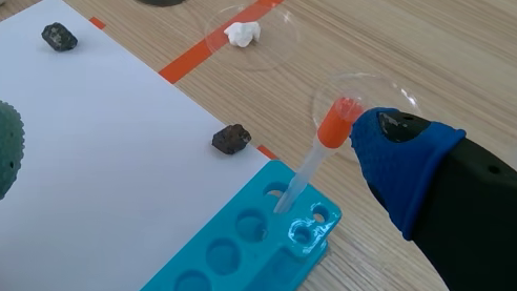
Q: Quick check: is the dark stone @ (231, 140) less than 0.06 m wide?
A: yes
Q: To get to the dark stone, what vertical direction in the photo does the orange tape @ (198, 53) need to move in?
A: down
